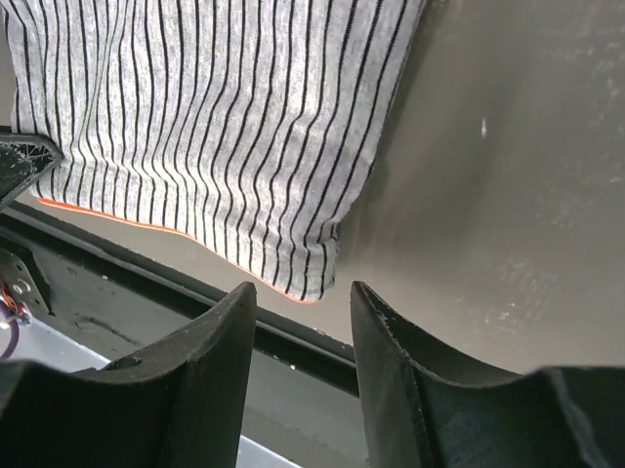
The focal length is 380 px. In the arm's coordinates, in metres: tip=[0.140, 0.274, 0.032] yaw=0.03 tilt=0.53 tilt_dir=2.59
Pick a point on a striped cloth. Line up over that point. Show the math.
Striped cloth: pixel (220, 122)
Where the gripper would land: (307, 283)
Error right in the image ≈ -0.039 m
Error up in the image ≈ 0.057 m
Image right, in the arm's axes = (cos(yaw), sin(yaw)) = (cos(0.03), sin(0.03)) = (1.000, 0.030)
Image up, in the arm's axes = (-sin(yaw), cos(yaw)) = (-0.030, 1.000)
Move = error right · image right + error up · image up = -0.039 · (1.000, 0.030) + 0.057 · (-0.030, 1.000) = (-0.041, 0.056) m
Target = tip + move = (0.140, 0.274) + (-0.041, 0.056) = (0.099, 0.330) m
Length of the move = √((-0.041)² + 0.056²) = 0.069 m
Lined up before moving (within 0.02 m)? 0.069 ≥ 0.02, so no
